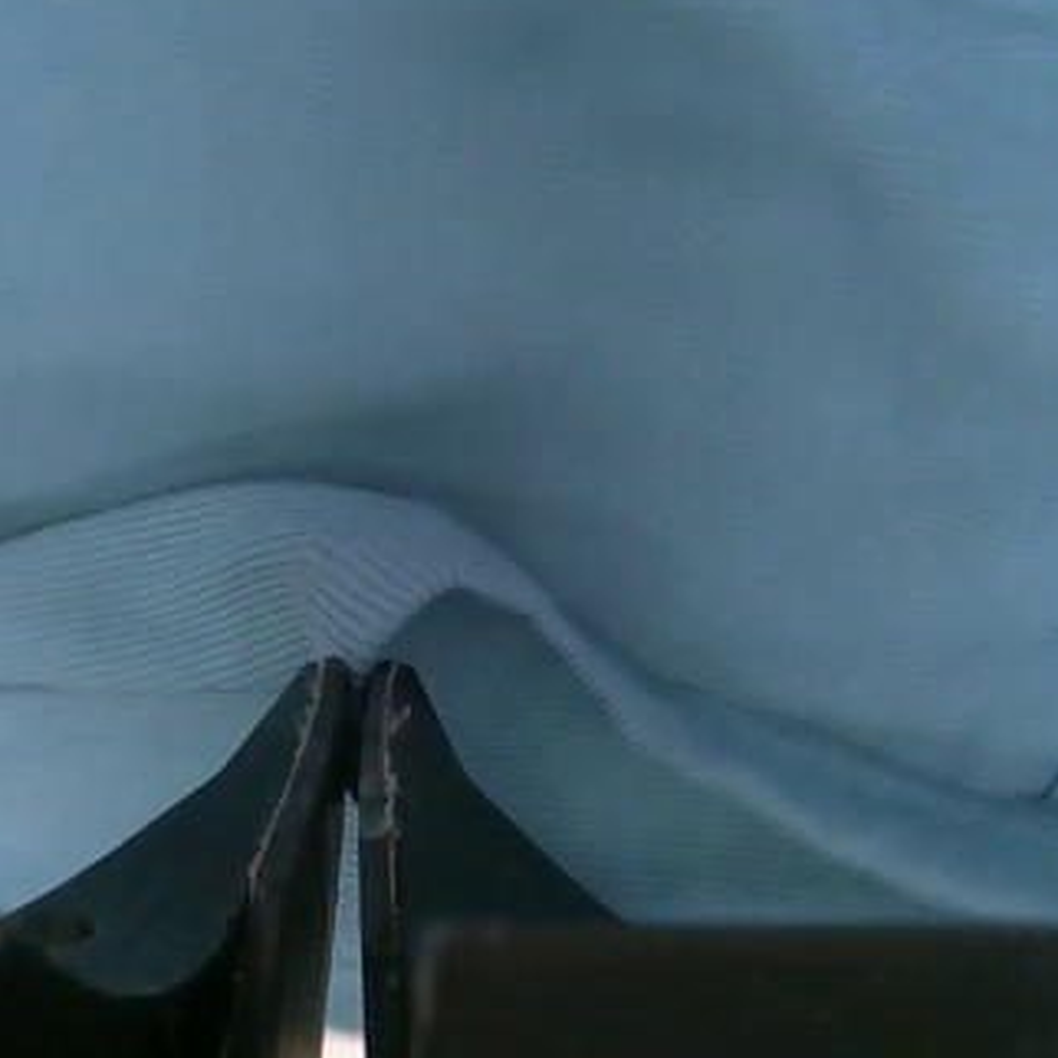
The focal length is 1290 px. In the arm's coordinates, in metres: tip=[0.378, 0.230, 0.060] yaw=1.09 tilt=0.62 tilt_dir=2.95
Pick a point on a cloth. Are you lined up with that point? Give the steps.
Cloth: at (763, 257)
Spot straight below the gripper: (397, 634)
Offset right in the image ≈ 0.044 m
Offset up in the image ≈ 0.048 m
Image right, in the arm's axes = (cos(yaw), sin(yaw)) = (cos(1.09), sin(1.09)) = (0.462, 0.887)
Image up, in the arm's axes = (-sin(yaw), cos(yaw)) = (-0.887, 0.462)
Move = offset right × image right + offset up × image up = 0.044 × (0.462, 0.887) + 0.048 × (-0.887, 0.462) = (-0.022, 0.061) m
Goal = tip + move = (0.378, 0.230) + (-0.022, 0.061) = (0.356, 0.291) m
Distance to move = √((-0.022)² + 0.061²) = 0.065 m
Lined up (within 0.02 m)? 0.065 ≥ 0.02, so no
